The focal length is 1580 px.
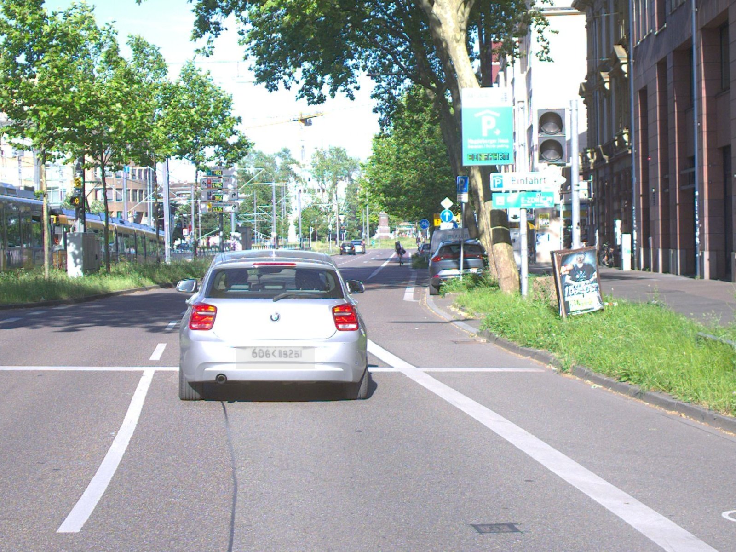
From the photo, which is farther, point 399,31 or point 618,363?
point 399,31

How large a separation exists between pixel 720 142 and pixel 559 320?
27820mm

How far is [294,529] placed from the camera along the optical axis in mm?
8575

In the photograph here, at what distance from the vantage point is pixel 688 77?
5206cm

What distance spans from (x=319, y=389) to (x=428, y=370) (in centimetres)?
455

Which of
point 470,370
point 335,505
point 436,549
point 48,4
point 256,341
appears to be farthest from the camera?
point 48,4

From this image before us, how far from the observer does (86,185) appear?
54.7 meters

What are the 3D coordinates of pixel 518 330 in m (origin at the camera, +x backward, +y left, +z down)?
(-22.54, -2.15, 0.78)

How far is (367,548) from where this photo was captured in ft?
26.3

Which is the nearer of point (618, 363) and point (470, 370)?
point (618, 363)

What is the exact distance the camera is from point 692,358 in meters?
15.1

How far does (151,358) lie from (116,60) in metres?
32.9

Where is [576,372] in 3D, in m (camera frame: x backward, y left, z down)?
(-17.97, -2.36, 1.09)

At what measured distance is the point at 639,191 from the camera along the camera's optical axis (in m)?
66.0

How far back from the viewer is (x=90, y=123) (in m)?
41.5

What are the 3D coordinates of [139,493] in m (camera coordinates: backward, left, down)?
(-9.64, 1.40, 1.32)

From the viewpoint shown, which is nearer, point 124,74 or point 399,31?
point 124,74

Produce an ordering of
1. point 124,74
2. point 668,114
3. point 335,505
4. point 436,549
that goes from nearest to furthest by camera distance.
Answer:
point 436,549, point 335,505, point 124,74, point 668,114

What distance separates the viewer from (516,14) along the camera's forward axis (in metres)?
57.0

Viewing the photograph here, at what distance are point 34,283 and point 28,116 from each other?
6.12 metres

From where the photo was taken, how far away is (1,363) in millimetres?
19016

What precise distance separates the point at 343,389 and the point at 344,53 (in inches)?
1513

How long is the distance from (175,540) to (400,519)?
4.60 ft
